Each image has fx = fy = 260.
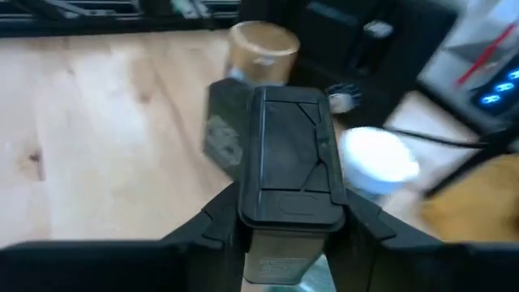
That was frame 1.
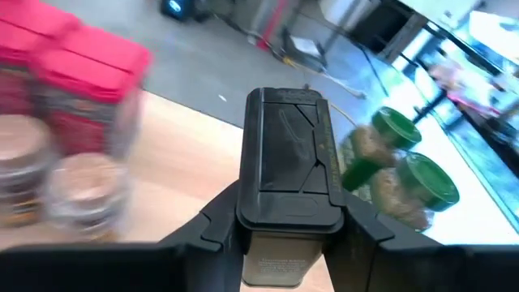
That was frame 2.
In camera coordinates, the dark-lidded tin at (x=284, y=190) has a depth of 3.1 inches.
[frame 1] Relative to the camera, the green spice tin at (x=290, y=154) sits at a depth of 3.4 inches.
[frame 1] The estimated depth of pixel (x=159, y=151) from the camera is 10.3 inches.
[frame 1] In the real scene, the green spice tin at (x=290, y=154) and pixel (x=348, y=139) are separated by 3.7 inches, point to point.
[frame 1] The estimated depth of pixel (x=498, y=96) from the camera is 82.3 inches.
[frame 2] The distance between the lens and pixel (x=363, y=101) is 116.6 inches.
